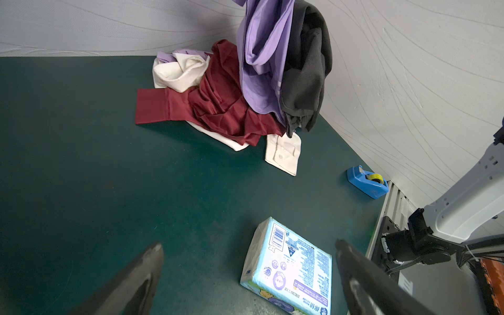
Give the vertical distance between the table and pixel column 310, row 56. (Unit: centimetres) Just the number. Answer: 22.8
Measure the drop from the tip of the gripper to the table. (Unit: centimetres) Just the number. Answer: 22.7
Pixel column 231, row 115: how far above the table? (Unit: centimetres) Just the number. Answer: 6.2
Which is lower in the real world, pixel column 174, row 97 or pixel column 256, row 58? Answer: pixel column 174, row 97
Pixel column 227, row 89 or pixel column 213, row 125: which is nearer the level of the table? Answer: pixel column 213, row 125
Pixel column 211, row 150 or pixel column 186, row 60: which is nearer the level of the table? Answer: pixel column 211, row 150
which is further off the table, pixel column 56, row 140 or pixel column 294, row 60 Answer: pixel column 294, row 60
